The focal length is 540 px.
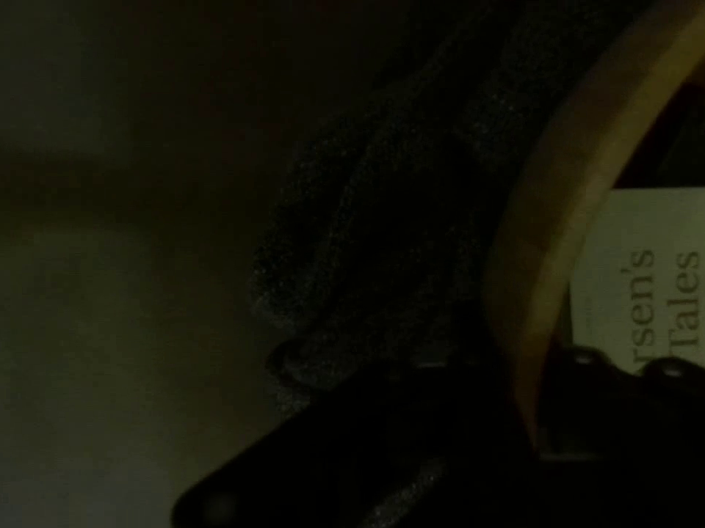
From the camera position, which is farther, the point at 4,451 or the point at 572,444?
the point at 4,451

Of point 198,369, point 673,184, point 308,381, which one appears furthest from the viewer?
point 198,369

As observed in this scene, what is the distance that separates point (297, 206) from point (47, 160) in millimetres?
183

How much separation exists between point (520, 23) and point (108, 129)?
9.29 inches

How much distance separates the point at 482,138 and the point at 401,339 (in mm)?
91

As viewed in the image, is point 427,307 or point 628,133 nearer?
point 628,133

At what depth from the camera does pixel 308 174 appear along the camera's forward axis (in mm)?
232

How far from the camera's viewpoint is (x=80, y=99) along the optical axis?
32.1cm

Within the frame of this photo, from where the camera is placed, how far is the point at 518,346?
5.19 inches

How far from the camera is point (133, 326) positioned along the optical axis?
347 millimetres

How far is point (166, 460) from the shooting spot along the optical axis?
367 mm

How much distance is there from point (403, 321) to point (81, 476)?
27.3 cm

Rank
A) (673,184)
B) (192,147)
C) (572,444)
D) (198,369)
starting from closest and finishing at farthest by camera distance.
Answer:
(572,444), (673,184), (192,147), (198,369)

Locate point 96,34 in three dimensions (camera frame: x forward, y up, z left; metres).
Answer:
(0.313, 0.127, 0.140)

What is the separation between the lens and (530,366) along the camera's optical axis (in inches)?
5.19

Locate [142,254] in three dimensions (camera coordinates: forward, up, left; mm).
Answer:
(336, 6, 125)

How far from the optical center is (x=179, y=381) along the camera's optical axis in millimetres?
353

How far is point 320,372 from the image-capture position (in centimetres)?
25.3

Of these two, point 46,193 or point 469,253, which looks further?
point 46,193

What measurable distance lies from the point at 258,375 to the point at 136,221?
118 mm

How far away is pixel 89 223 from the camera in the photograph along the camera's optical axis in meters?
0.34

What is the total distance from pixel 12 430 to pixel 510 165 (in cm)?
35.8

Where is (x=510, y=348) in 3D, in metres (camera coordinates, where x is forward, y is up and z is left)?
(0.136, -0.022, -0.041)
